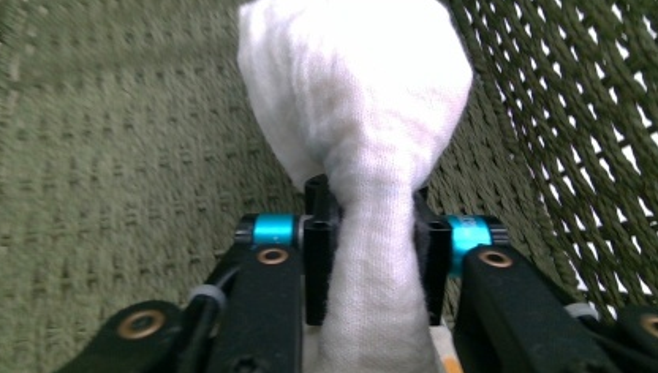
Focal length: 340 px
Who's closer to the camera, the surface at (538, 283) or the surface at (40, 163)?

surface at (538, 283)

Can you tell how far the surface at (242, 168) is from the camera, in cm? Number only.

16.3

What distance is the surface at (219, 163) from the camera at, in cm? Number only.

16.3

